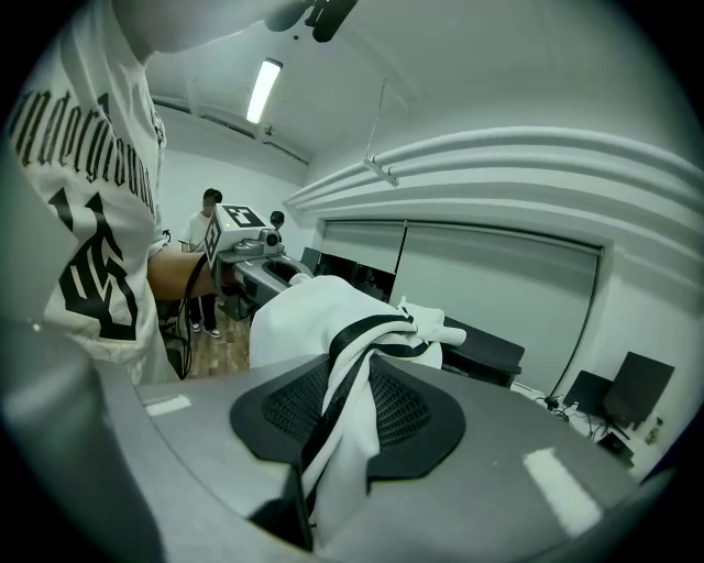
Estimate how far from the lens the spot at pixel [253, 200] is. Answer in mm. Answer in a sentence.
The distance between the lens and the spot at pixel [253, 200] is 2774 millimetres.
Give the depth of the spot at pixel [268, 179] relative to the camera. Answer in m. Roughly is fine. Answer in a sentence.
From where the picture was taken, the spot at pixel [268, 179] is about 2.86 metres away.
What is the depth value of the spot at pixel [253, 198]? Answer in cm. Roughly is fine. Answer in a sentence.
Relative to the camera, the spot at pixel [253, 198] sits at a depth of 277 centimetres.
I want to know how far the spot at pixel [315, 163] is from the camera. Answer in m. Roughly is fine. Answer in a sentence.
From the lens, the spot at pixel [315, 163] is about 2.99 metres away.
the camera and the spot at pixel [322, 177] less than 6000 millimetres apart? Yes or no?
Yes.
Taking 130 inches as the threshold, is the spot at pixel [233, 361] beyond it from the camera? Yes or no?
No.
